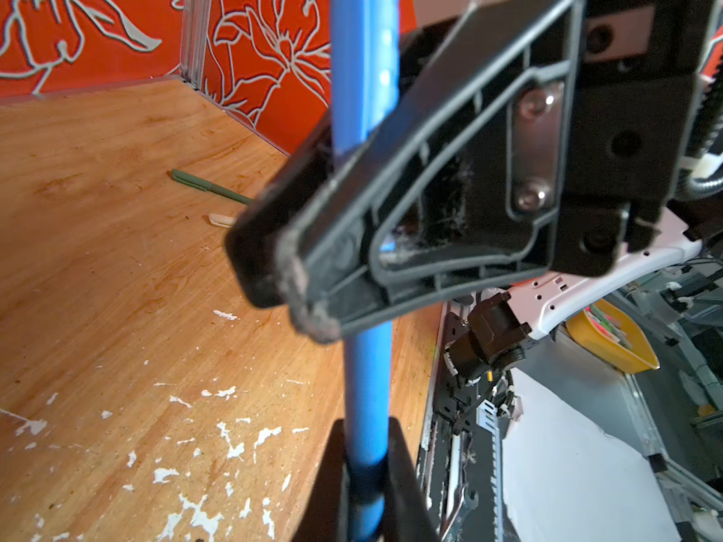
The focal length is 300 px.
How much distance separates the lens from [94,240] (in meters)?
0.368

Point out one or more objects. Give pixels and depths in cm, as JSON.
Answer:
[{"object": "blue pen", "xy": [367, 385], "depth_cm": 6.8}, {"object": "green pen", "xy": [207, 185], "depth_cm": 49.5}]

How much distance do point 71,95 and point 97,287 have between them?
360mm

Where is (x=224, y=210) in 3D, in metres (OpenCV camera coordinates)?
(-0.219, -0.092, 0.489)

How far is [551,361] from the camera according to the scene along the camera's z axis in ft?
2.153

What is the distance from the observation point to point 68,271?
1.104ft

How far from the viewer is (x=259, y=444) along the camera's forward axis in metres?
0.322

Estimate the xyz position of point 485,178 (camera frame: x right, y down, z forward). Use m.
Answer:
(0.032, -0.023, 0.078)

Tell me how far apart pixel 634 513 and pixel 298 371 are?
1.940 ft

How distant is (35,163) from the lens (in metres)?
0.392

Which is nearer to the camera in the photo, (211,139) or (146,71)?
(211,139)

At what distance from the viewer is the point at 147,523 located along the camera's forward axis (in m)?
0.255

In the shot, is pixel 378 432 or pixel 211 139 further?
pixel 211 139

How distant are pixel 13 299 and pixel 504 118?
1.441 feet

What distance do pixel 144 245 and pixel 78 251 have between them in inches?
2.46

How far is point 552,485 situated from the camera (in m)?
0.460

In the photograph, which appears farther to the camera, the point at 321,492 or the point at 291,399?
the point at 291,399

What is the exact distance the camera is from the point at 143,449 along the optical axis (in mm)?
280
